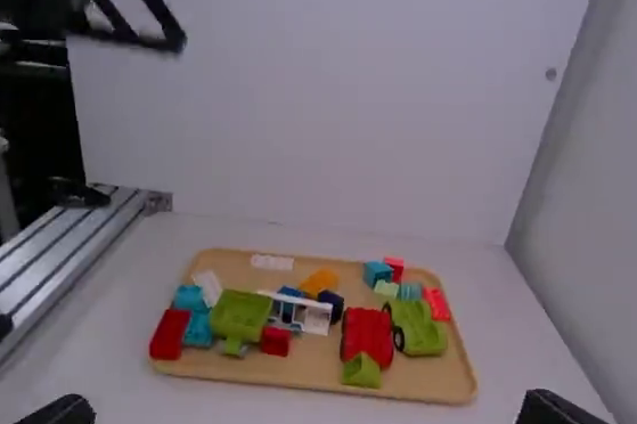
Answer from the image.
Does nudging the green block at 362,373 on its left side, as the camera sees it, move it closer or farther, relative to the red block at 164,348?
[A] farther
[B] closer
A
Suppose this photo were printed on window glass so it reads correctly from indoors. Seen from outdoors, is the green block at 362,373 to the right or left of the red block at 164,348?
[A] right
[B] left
B
